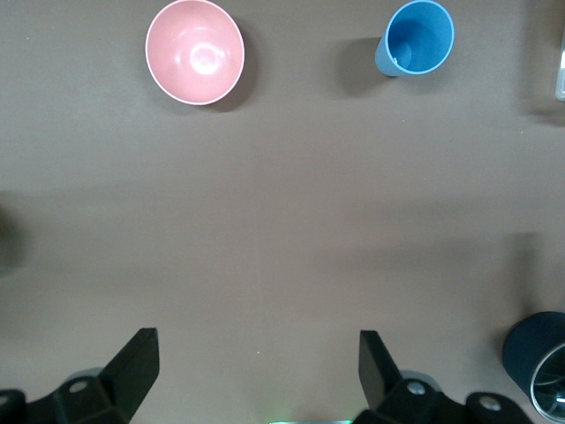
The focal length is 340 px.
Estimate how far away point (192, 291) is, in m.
0.606
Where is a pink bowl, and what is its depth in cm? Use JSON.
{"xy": [195, 52], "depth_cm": 50.8}
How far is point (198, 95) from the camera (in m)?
0.506
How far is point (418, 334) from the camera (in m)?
0.621
